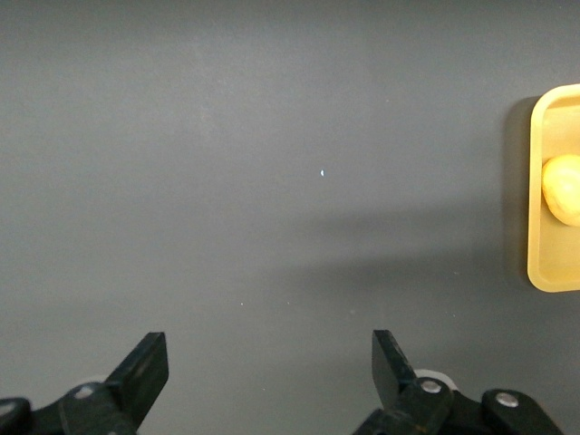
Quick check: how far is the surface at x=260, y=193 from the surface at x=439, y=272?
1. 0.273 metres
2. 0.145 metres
1
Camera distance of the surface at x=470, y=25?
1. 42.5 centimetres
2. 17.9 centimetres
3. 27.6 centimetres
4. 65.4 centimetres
1
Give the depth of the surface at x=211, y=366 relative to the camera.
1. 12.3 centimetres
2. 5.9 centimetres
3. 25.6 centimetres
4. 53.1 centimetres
4
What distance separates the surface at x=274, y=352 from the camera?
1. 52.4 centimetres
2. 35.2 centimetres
1
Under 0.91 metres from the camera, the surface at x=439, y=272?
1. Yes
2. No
1
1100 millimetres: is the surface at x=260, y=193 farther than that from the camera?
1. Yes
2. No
2
